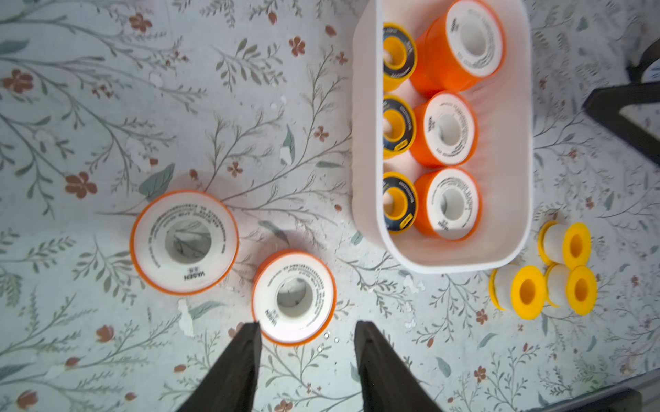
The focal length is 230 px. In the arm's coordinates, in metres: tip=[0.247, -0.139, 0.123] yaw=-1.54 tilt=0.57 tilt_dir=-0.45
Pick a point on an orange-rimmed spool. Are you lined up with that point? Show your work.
Orange-rimmed spool: at (294, 292)
Spot straight below the gripper: (281, 275)
Offset right in the image ≈ 0.015 m
Offset up in the image ≈ -0.020 m
Image right, in the arm's axes = (cos(yaw), sin(yaw)) = (cos(-1.54), sin(-1.54)) = (0.031, -1.000)
Image up, in the arm's axes = (-sin(yaw), cos(yaw)) = (1.000, 0.031)
Move = offset right · image right + offset up · image up = 0.015 · (0.031, -1.000) + (-0.020) · (1.000, 0.031) = (-0.020, -0.016) m
Target = tip + move = (0.247, -0.139) + (-0.020, -0.016) = (0.227, -0.155) m
Length of the move = √((-0.020)² + (-0.016)²) = 0.026 m
Lined up (within 0.02 m)? 0.026 ≥ 0.02, so no
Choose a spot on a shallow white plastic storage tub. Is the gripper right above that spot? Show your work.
Shallow white plastic storage tub: at (498, 165)
Spot straight below the gripper: (281, 275)
Offset right in the image ≈ 0.215 m
Offset up in the image ≈ 0.090 m
Image right, in the arm's axes = (cos(yaw), sin(yaw)) = (cos(-1.54), sin(-1.54)) = (0.031, -1.000)
Image up, in the arm's axes = (-sin(yaw), cos(yaw)) = (1.000, 0.031)
Move = offset right · image right + offset up · image up = 0.215 · (0.031, -1.000) + 0.090 · (1.000, 0.031) = (0.097, -0.212) m
Target = tip + move = (0.247, -0.139) + (0.097, -0.212) = (0.344, -0.351) m
Length of the move = √(0.097² + (-0.212)²) = 0.233 m
Lined up (within 0.02 m)? 0.233 ≥ 0.02, so no
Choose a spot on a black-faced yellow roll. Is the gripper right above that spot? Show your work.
Black-faced yellow roll: at (399, 193)
Spot straight below the gripper: (281, 275)
Offset right in the image ≈ 0.116 m
Offset up in the image ≈ 0.063 m
Image right, in the arm's axes = (cos(yaw), sin(yaw)) = (cos(-1.54), sin(-1.54)) = (0.031, -1.000)
Image up, in the arm's axes = (-sin(yaw), cos(yaw)) = (1.000, 0.031)
Move = offset right · image right + offset up · image up = 0.116 · (0.031, -1.000) + 0.063 · (1.000, 0.031) = (0.067, -0.114) m
Target = tip + move = (0.247, -0.139) + (0.067, -0.114) = (0.314, -0.253) m
Length of the move = √(0.067² + (-0.114)²) = 0.132 m
Lined up (within 0.02 m)? 0.132 ≥ 0.02, so no
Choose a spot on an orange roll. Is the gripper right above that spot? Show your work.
Orange roll: at (443, 145)
Spot straight below the gripper: (281, 275)
Offset right in the image ≈ 0.162 m
Offset up in the image ≈ 0.110 m
Image right, in the arm's axes = (cos(yaw), sin(yaw)) = (cos(-1.54), sin(-1.54)) = (0.031, -1.000)
Image up, in the arm's axes = (-sin(yaw), cos(yaw)) = (1.000, 0.031)
Move = offset right · image right + offset up · image up = 0.162 · (0.031, -1.000) + 0.110 · (1.000, 0.031) = (0.115, -0.159) m
Target = tip + move = (0.247, -0.139) + (0.115, -0.159) = (0.362, -0.298) m
Length of the move = √(0.115² + (-0.159)²) = 0.196 m
Lined up (within 0.02 m)? 0.196 ≥ 0.02, so no
